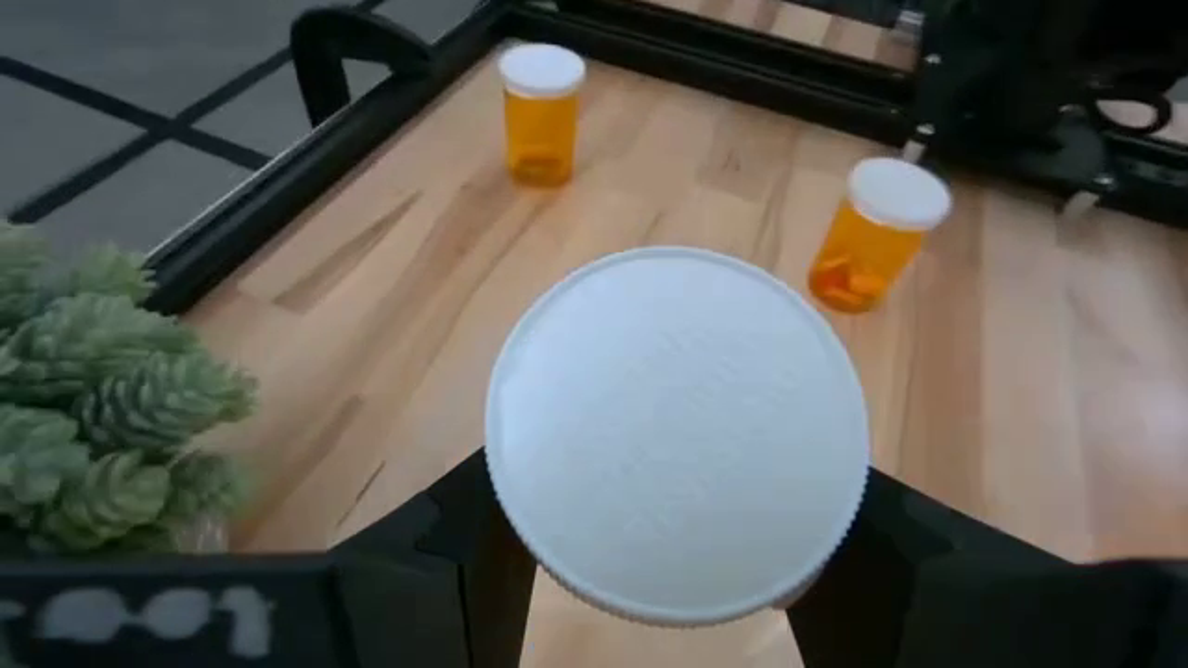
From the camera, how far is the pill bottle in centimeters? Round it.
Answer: approximately 7 cm
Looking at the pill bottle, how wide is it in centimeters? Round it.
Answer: approximately 4 cm
